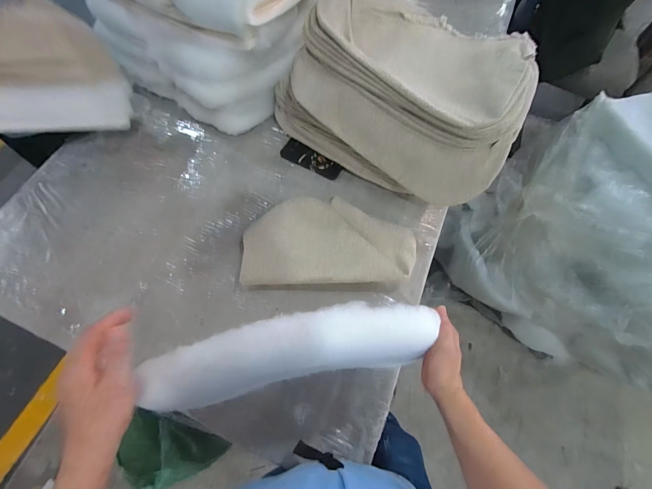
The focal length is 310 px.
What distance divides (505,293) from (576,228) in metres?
0.31

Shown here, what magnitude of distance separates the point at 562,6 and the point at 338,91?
115.4 cm

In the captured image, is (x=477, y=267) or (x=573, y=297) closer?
(x=573, y=297)

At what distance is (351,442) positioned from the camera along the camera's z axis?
0.55 m

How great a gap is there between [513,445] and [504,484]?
1.02m

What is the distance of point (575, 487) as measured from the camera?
109.2 cm

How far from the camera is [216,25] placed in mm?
609

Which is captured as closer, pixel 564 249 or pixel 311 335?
pixel 311 335

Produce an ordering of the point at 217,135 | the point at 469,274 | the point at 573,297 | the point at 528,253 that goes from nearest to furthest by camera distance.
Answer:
the point at 217,135 < the point at 573,297 < the point at 528,253 < the point at 469,274

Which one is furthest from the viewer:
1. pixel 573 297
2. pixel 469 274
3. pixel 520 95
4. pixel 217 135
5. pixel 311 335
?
pixel 469 274

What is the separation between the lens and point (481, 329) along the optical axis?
1.33 metres

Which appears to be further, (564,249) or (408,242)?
(564,249)

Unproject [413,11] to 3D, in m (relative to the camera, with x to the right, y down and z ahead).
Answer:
(0.191, -0.510, 0.667)

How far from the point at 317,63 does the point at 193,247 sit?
1.553 feet

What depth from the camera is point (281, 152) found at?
79.9cm

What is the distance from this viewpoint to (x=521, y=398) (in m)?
1.23

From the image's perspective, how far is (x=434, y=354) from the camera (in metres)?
0.46

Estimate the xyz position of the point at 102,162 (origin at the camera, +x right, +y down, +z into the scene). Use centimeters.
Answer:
(-58.3, -21.4, 79.8)

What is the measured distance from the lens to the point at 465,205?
53.10 inches

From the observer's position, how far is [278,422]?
55.8 cm

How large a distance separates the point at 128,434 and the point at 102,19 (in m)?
0.95

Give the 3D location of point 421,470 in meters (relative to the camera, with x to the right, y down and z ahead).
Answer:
(0.176, 0.414, 0.559)

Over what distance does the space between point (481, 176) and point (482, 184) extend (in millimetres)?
17
